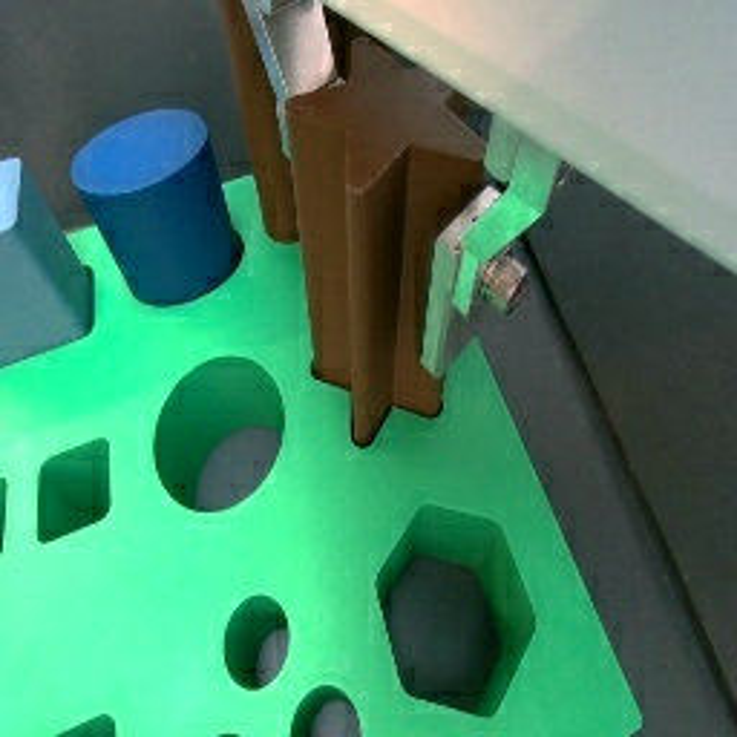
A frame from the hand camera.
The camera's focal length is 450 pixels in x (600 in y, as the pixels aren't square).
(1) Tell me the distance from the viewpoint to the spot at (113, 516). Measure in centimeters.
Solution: 16.7 cm
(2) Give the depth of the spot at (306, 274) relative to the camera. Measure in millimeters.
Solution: 157 mm
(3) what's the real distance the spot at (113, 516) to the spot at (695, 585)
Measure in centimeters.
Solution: 24.2 cm
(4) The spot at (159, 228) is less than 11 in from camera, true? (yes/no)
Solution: yes
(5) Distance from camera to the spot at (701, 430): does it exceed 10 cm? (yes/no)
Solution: yes
